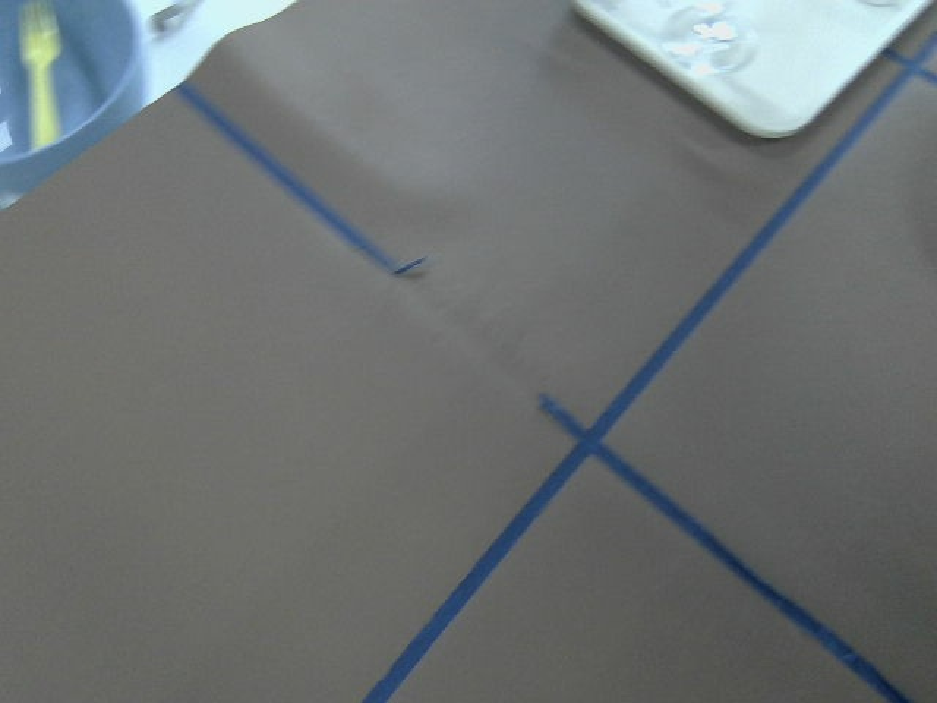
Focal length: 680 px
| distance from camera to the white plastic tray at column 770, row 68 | 51cm |
